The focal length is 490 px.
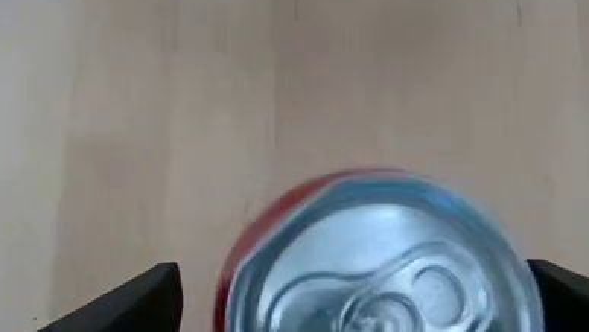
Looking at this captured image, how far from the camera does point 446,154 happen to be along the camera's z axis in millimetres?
208

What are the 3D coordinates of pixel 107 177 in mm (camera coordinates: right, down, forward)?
(-81, 5, 213)

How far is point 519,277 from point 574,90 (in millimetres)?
163

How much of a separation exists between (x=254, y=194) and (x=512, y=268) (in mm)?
136

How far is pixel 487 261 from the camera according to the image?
0.278ft

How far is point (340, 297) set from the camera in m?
0.083

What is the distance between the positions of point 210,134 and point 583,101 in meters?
0.163

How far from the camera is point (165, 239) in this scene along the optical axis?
0.204 meters

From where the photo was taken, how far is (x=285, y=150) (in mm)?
213

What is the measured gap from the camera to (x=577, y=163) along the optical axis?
204mm

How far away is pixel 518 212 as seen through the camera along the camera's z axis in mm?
200

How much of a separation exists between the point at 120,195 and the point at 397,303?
158 millimetres

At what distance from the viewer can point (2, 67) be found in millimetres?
231

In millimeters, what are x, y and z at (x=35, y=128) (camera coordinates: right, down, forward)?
(-115, -16, 221)

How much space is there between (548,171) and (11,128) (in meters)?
0.235

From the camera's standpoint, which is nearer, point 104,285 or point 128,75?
point 104,285

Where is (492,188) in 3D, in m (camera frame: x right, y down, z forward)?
(0.083, 0.009, 0.203)

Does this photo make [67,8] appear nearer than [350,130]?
No

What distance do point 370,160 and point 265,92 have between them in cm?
5.6

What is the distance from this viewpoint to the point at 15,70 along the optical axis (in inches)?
9.04

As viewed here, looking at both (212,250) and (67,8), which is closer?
(212,250)
